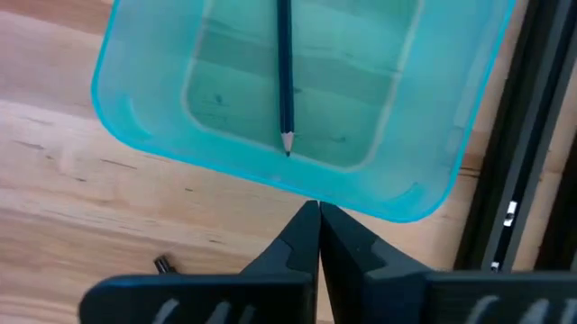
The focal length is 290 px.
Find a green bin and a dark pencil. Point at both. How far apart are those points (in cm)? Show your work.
Green bin: pixel (270, 90), depth: about 16.4 cm
Dark pencil: pixel (284, 73), depth: about 16.3 cm
Gap across the image: about 1.2 cm
Depth gap = 16.4 - 16.3 = 0.1 cm
Straight-line distance = sqrt(gap across the image^2 + depth gap^2) = sqrt(1.2^2 + 0.1^2) = 1.2 cm
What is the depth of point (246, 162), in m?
0.167
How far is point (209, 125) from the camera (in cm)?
16.3
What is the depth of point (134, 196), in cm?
16.3
